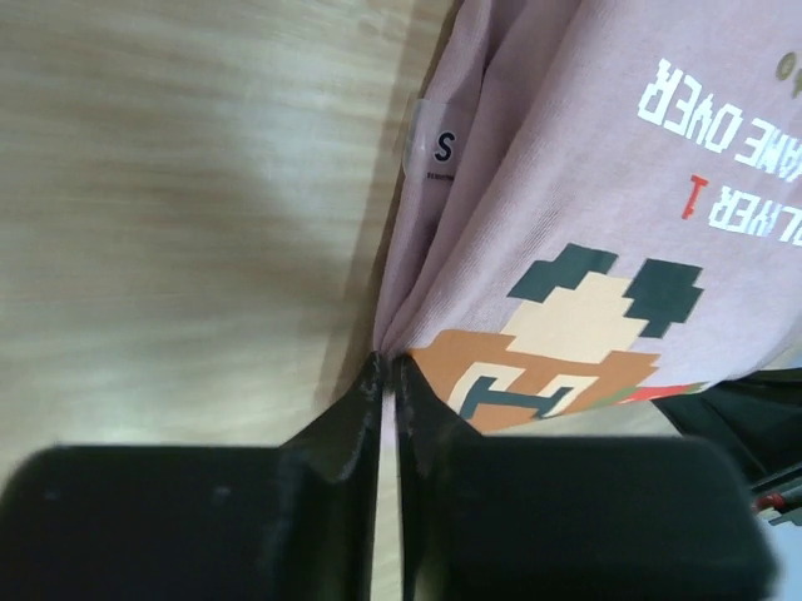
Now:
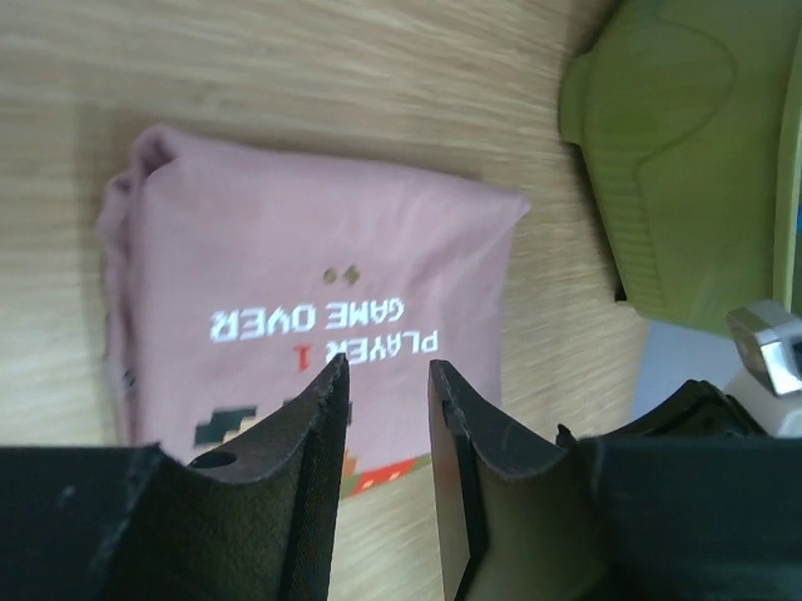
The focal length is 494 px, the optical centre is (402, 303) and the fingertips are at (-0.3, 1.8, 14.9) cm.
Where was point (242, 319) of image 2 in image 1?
[678, 92]
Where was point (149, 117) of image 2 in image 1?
out of view
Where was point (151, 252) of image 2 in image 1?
out of view
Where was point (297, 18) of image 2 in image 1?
out of view
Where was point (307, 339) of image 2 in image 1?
[710, 169]
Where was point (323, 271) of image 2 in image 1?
[784, 52]
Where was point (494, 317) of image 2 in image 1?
out of view
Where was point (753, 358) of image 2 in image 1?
out of view
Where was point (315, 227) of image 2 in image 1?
out of view
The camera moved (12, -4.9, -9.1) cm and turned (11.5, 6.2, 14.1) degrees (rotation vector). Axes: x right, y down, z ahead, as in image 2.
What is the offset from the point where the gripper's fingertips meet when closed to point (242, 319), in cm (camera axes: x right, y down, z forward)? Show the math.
In image 1: (678, 92)
Lens distortion: small
With the camera's turn undone = (678, 92) rotated by (-11.5, -6.2, -14.1) degrees = (555, 161)
Shift in x = 555 - 242 = 313 px
Pixels from centre = 555 - 402 = 153 px
Depth = (focal length · move right - pixels from centre · move ahead) / shift = (494 · 12 - 153 · (-9.1)) / 313 = (5928 - (-1392.3)) / 313 = 7320.3 / 313 = 23.4 cm
Right of the camera = (x - centre x) · depth / focal length = (242 - 402) · 23.4 / 494 = -7.6 cm
Down from the camera = (y - centre y) · depth / focal length = (319 - 303) · 23.4 / 494 = 0.8 cm
From the fingertips = (right, down, depth) - fingertips = (-7.6, 0.8, 23.4) - (-0.3, 1.8, 14.9) = (-7.3, -1.0, 8.5) cm
Is that point where the fingertips would close? no
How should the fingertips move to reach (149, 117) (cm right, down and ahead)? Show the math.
In image 1: out of view, so can't triangulate
Estimated depth ≈ 21.1 cm
Right of the camera ≈ -10.9 cm
Down from the camera ≈ -8.1 cm
From the fingertips = (right, down, depth) - fingertips = (-10.9, -8.1, 21.1) - (-0.3, 1.8, 14.9) = (-10.6, -9.9, 6.2) cm
Is that point where the fingertips would close? no
